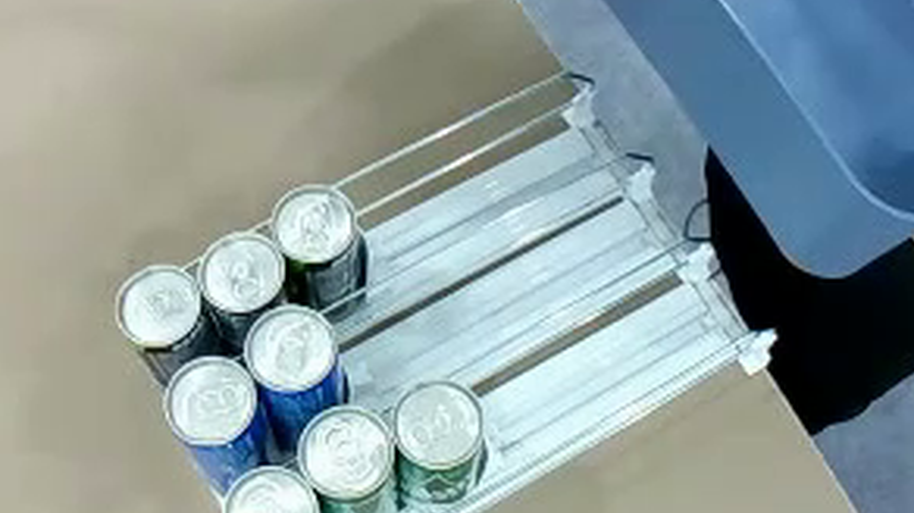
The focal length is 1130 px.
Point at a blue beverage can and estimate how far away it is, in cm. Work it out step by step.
Position in the image: (214, 395)
Endpoints: (185, 442), (254, 394)
Size in pixels = √((254 - 185)² + (442 - 394)²) = 84 px
True size ≈ 4.7 cm
Distance from the camera = focal length · true size / size in pixels = 1130 · 4.7 / 84 = 63.2 cm
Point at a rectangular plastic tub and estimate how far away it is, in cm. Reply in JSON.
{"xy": [852, 29], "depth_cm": 61.4}
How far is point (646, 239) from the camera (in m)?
0.812
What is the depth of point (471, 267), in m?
0.794
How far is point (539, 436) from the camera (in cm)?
75.3
